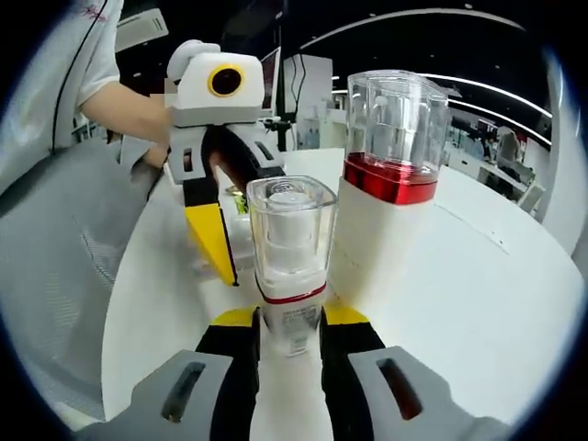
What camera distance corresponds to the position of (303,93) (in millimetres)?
4099

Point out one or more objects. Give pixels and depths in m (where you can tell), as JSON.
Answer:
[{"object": "small clear-capped bottle", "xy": [291, 252]}, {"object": "white bench", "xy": [478, 294]}, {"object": "taller red-collared pump bottle", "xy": [387, 202], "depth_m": 0.065}]

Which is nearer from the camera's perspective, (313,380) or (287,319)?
(287,319)

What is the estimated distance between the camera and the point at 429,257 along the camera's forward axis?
20.2cm

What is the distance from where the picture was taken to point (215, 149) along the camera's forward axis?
0.16 metres

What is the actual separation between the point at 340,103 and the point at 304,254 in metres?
6.09

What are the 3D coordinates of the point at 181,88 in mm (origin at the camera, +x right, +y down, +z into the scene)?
(-82, -100, 103)

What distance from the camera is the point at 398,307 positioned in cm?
14.9

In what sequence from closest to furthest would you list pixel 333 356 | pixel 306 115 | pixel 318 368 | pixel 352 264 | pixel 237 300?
pixel 333 356 < pixel 352 264 < pixel 318 368 < pixel 237 300 < pixel 306 115

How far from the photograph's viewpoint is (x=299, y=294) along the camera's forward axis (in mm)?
72

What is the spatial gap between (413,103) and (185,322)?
210mm

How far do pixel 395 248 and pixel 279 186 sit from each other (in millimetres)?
54

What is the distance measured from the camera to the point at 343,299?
102mm

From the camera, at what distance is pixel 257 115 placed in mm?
155

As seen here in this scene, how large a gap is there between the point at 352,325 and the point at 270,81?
0.68 m

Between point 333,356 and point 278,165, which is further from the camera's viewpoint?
point 278,165

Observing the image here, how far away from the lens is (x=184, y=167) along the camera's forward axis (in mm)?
118

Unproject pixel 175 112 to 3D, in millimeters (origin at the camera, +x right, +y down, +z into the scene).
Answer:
(-91, -87, 117)
